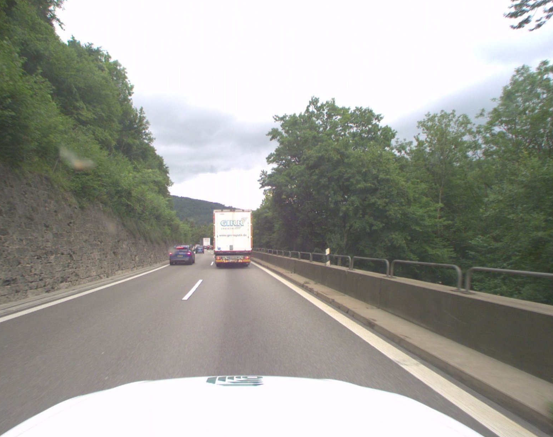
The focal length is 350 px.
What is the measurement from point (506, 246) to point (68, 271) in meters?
22.5

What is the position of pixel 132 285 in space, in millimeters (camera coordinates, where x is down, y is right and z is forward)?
(2649, -5790, 13041)

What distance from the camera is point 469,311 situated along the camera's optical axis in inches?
202

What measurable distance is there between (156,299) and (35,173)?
6.73 m

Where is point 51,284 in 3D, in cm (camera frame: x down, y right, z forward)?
(219, -757, 1055)

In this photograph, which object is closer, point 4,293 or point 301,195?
point 4,293

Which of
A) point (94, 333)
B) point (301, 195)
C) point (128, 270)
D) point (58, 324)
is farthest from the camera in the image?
point (301, 195)

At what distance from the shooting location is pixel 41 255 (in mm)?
10419

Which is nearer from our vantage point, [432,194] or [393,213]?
[393,213]

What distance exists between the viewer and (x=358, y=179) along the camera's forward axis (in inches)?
982

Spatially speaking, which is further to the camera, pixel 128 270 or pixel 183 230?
pixel 183 230

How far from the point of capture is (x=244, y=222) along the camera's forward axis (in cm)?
2223

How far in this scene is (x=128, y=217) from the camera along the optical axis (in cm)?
2230

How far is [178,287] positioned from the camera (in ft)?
41.3

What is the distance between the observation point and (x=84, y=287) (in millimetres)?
12337

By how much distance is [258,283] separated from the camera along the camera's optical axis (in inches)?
552

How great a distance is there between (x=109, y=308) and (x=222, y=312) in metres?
2.95

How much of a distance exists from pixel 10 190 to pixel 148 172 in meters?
12.4

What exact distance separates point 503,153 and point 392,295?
28.8 meters

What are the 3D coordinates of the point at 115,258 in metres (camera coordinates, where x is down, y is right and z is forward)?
(2.12, -8.73, 17.57)

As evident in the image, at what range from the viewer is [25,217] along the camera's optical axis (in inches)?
395

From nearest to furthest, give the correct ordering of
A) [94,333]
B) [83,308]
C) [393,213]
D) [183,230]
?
[94,333], [83,308], [393,213], [183,230]

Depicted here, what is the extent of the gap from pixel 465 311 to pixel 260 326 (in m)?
3.25
